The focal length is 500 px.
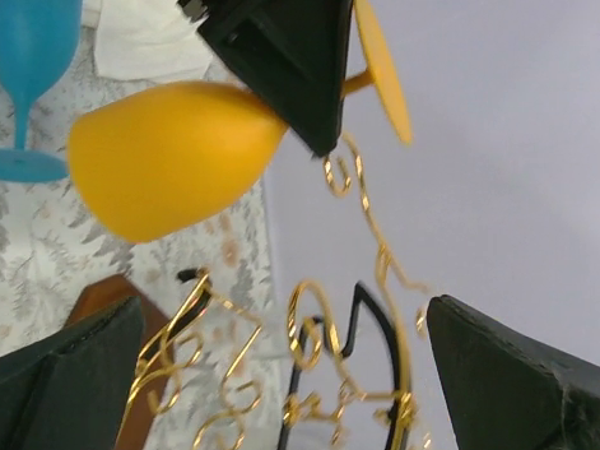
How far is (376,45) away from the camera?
0.240m

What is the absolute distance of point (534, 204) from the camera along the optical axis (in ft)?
2.146

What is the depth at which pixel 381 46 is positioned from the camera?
25.0cm

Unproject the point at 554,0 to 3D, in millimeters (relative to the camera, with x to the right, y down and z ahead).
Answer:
(335, -295, 667)

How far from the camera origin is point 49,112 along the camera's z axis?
17.81 inches

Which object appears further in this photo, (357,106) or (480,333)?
(357,106)

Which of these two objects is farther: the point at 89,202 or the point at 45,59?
the point at 45,59

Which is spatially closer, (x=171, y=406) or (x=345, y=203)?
(x=171, y=406)

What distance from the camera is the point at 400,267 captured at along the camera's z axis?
0.724 m

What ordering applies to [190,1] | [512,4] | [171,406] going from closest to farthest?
[190,1] → [171,406] → [512,4]

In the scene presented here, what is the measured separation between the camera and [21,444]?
0.078 m

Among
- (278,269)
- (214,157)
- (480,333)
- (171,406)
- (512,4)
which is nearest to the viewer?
(480,333)

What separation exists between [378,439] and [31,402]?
0.711 meters

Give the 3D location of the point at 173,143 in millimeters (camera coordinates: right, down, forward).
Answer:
(-61, -40, 242)

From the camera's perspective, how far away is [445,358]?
13.1cm

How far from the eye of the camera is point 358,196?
2.506 ft

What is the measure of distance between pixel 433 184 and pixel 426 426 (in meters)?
0.339

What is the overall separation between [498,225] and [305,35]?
52.7 cm

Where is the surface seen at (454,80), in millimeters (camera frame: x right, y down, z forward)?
(218, -204, 715)

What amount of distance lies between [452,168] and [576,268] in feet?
0.666

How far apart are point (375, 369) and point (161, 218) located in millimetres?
539

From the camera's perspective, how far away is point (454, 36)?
28.37 inches

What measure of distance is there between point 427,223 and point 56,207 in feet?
1.583
